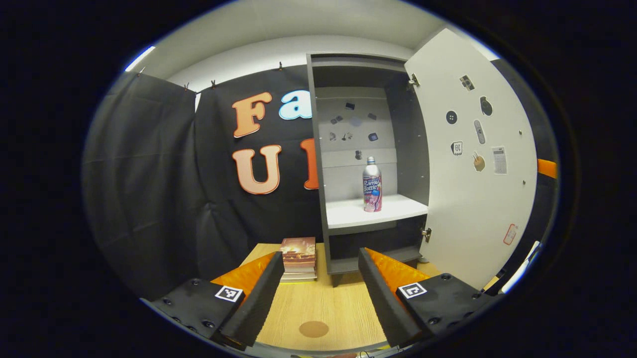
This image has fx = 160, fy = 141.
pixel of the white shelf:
(348, 214)
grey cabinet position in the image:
(318, 149)
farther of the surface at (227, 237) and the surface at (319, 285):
surface at (227, 237)
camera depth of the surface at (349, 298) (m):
0.430
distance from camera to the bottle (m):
0.490
